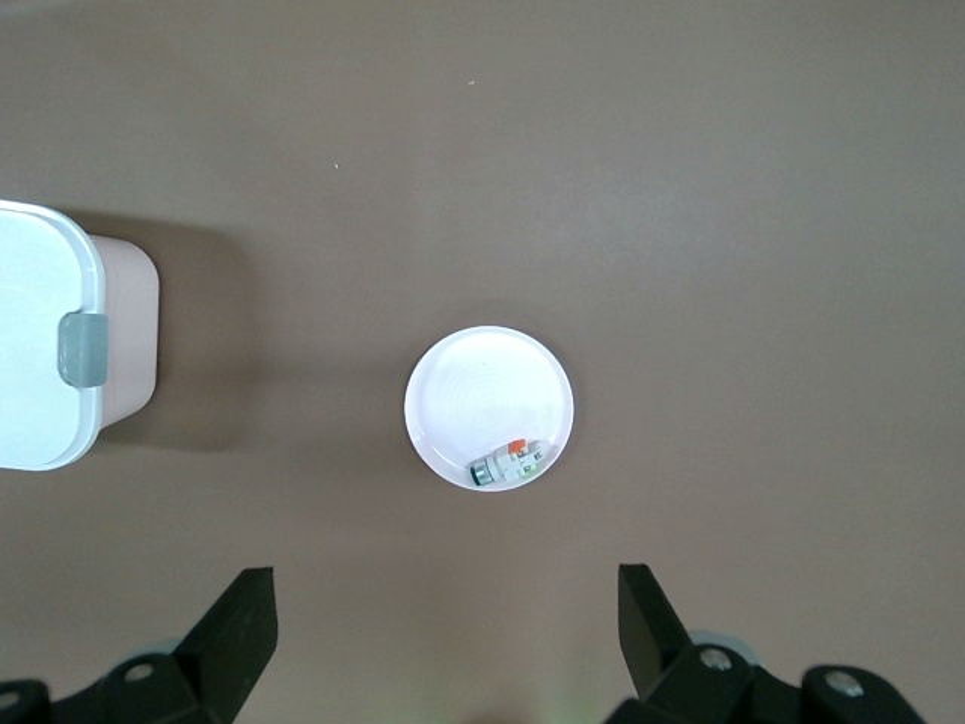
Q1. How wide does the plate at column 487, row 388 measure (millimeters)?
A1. 186 mm.

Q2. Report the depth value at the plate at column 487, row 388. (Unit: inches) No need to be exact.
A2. 26 in.

